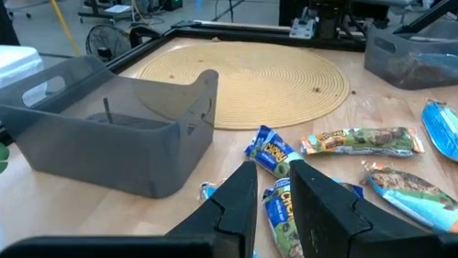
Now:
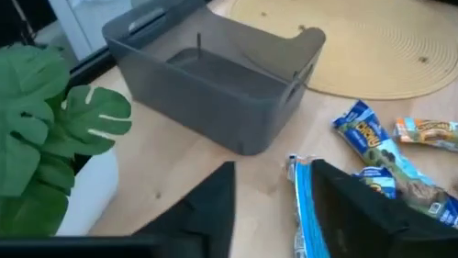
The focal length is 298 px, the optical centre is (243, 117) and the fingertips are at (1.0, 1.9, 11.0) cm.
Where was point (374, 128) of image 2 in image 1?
[278, 145]
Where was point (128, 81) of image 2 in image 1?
[28, 154]
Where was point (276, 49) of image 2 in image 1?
[180, 96]
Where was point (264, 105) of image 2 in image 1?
[163, 134]
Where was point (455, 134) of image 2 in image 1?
[349, 137]
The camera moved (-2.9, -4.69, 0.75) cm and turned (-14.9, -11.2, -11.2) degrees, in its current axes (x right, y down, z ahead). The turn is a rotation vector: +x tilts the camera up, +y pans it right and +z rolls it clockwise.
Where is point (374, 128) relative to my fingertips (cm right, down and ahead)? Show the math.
Same point in image 1: (278, 145)
Lens distortion: small
Without the rotation = (278, 145) rotated by (14.9, 11.2, 11.2) degrees = (341, 79)
Shift in y = 79 − 128 = -49 px
Pixels from centre = 79 − 117 = -38 px
Depth = (focal length × move down − pixels from centre × move ahead) ÷ shift = (298 × (-4.69) − (-38) × 0.75) ÷ (-49) = (-1397.62 − (-28.5)) ÷ (-49) = -1369.12 ÷ (-49) = 27.9 cm
Right of the camera = (x − centre x) × depth ÷ focal length = (374 − 243) × 27.9 ÷ 298 = 12.3 cm
Down from the camera = (y − centre y) × depth ÷ focal length = (128 − 117) × 27.9 ÷ 298 = 1.0 cm
From the fingertips = (right, down, depth) − fingertips = (12.3, 1.0, 27.9) − (1.0, 1.9, 11.0) = (11.3, -0.9, 16.9) cm
Between the fingers? no
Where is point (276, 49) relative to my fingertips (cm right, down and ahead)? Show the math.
Same point in image 1: (180, 96)
Lens distortion: small
Without the rotation = (180, 96) rotated by (14.9, 11.2, 11.2) degrees = (250, 10)
Shift in y = 10 − 49 = -39 px
Pixels from centre = 10 − 117 = -107 px
Depth = (focal length × move down − pixels from centre × move ahead) ÷ shift = (298 × (-4.69) − (-107) × 0.75) ÷ (-39) = (-1397.62 − (-80.25)) ÷ (-39) = -1317.37 ÷ (-39) = 33.8 cm
Right of the camera = (x − centre x) × depth ÷ focal length = (276 − 243) × 33.8 ÷ 298 = 3.7 cm
Down from the camera = (y − centre y) × depth ÷ focal length = (49 − 117) × 33.8 ÷ 298 = -7.7 cm
From the fingertips = (right, down, depth) − fingertips = (3.7, -7.7, 33.8) − (1.0, 1.9, 11.0) = (2.7, -9.6, 22.8) cm
Between the fingers? no
